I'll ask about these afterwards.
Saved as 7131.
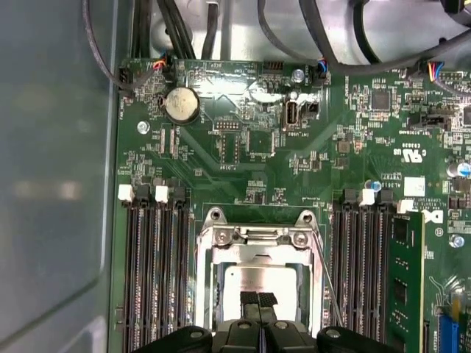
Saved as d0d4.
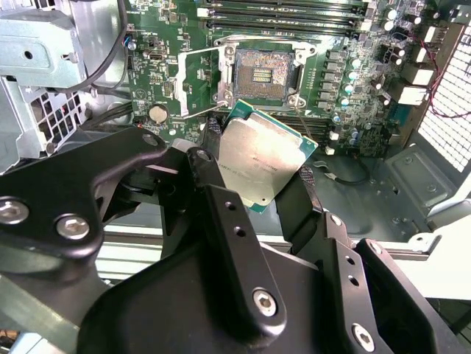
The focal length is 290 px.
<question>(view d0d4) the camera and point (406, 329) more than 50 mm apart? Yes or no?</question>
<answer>yes</answer>
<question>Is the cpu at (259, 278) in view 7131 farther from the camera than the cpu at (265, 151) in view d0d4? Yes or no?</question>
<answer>yes</answer>
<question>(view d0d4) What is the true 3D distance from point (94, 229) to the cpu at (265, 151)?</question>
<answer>roughly 95 mm</answer>
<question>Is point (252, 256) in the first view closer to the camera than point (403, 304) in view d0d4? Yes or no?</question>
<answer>no</answer>
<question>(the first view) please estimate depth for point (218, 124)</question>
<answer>roughly 180 mm</answer>
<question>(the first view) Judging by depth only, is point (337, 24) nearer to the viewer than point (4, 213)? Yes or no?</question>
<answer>no</answer>
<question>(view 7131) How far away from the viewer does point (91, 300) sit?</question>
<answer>roughly 158 mm</answer>
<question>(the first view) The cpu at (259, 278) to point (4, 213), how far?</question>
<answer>roughly 125 mm</answer>
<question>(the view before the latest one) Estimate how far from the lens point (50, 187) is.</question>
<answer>roughly 122 mm</answer>
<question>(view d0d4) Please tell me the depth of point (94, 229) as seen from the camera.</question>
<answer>roughly 65 mm</answer>
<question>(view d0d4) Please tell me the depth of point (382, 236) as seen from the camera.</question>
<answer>roughly 255 mm</answer>
